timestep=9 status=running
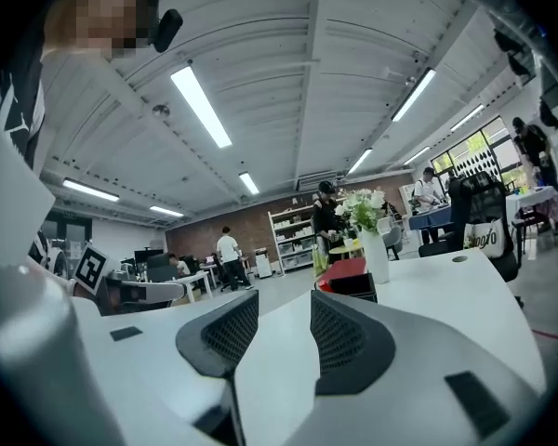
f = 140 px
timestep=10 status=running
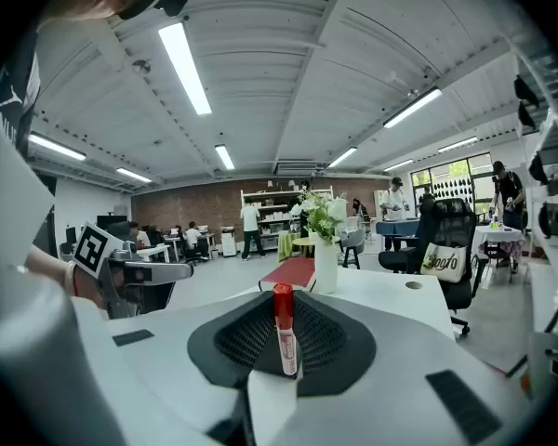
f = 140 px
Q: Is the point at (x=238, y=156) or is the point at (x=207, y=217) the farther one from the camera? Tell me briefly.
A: Farther: the point at (x=207, y=217)
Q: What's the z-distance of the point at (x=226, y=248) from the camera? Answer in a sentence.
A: That's 4.2 m.
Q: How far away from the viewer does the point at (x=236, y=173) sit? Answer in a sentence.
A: That's 4.7 m.
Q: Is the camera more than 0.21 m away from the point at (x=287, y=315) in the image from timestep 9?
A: yep
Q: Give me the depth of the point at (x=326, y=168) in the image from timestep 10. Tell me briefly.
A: Estimated at 4.4 m.
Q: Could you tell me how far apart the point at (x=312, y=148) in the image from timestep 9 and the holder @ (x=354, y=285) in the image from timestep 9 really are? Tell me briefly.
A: Roughly 3.5 m in a straight line.
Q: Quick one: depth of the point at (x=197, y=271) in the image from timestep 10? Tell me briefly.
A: Roughly 3.0 m.
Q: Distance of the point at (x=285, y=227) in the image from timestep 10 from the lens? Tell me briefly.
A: About 4.3 m from the camera.
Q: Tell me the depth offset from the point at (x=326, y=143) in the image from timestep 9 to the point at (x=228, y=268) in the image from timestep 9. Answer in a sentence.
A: The point at (x=228, y=268) in the image from timestep 9 is 0.7 m farther back.
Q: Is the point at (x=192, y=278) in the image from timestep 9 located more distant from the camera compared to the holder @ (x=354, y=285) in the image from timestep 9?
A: yep
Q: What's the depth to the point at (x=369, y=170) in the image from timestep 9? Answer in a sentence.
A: Its depth is about 4.5 m.
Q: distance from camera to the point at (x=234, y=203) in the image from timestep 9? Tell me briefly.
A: 5.0 m from the camera.
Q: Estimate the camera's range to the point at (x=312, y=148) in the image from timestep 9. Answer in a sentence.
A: I'd estimate 3.1 m.
